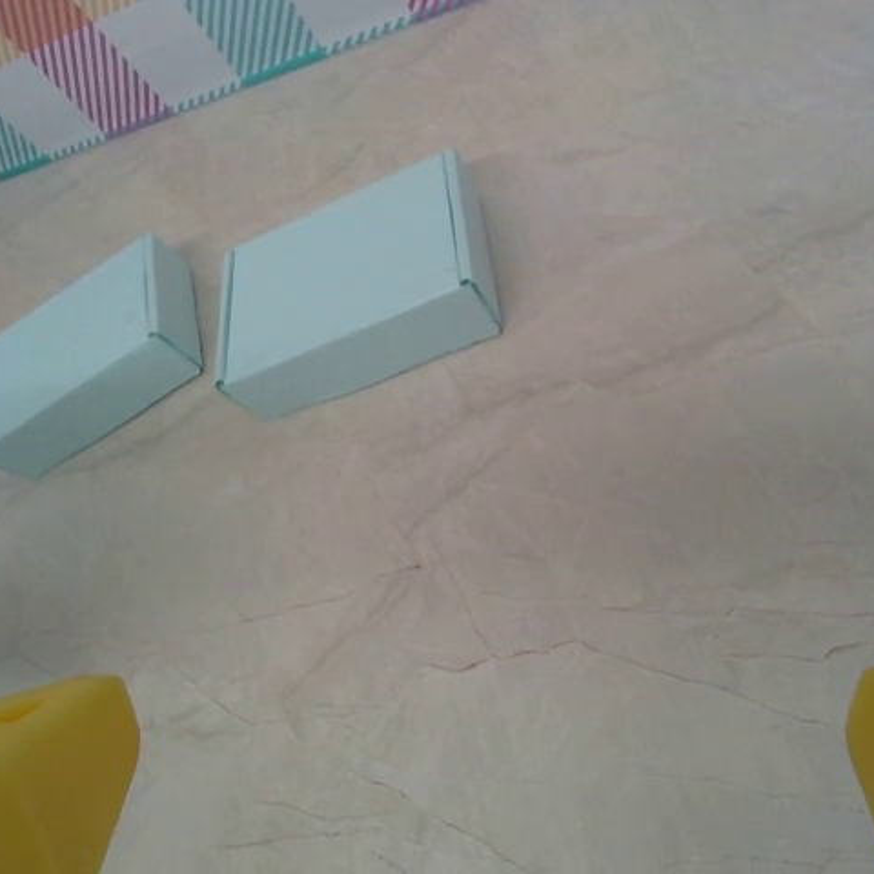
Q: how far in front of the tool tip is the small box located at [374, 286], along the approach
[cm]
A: 29.2cm
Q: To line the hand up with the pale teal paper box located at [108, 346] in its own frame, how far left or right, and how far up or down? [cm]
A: left: 23.1cm / down: 7.0cm
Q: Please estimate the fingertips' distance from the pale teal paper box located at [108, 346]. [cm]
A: 42.4cm
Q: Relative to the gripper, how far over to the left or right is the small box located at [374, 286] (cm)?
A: left: 5.6cm
